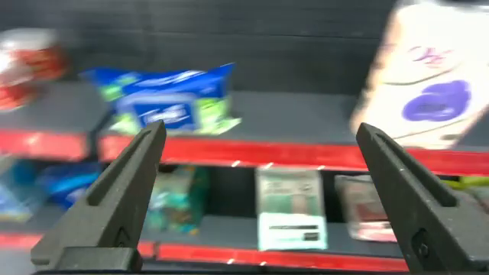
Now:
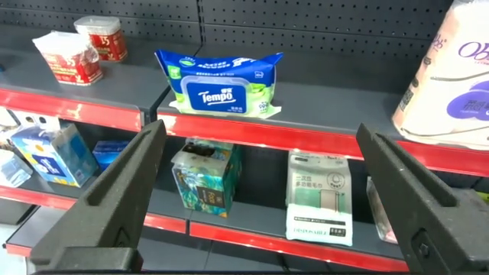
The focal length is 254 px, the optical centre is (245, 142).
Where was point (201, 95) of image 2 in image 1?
[149, 113]
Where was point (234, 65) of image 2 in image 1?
[182, 79]
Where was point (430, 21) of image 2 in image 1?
[380, 21]
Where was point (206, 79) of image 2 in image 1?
[151, 98]
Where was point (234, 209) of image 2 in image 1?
[205, 224]
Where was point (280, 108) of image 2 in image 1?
[238, 120]
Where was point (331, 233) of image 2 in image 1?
[305, 238]
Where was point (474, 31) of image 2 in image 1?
[418, 35]
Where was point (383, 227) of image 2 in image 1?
[355, 225]
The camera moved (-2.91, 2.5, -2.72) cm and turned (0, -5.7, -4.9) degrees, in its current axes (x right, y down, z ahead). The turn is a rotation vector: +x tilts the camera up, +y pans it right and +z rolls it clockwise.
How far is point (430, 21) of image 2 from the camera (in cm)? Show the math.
In image 1: (380, 21)
Lens distortion: small
Without the rotation = (380, 21) rotated by (0, 5.7, 4.9) degrees = (425, 27)
Disparity in y = 27 - 21 = 6 px, too small to triangulate
Estimated depth ≈ 52.6 cm
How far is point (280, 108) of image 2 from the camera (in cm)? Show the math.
In image 1: (238, 120)
Lens distortion: small
Without the rotation = (238, 120) rotated by (0, 5.7, 4.9) degrees = (265, 121)
Disparity in x = 265 - 280 = -15 px
Pixels from centre = 265 - 245 = 20 px
Depth = (focal length * move right - pixels from centre * move ahead) / disparity = (254 * (-2.91) - 20 * (-2.72)) / (-15) = (-739.14 - (-54.4)) / (-15) = -684.74 / (-15) = 45.6 cm
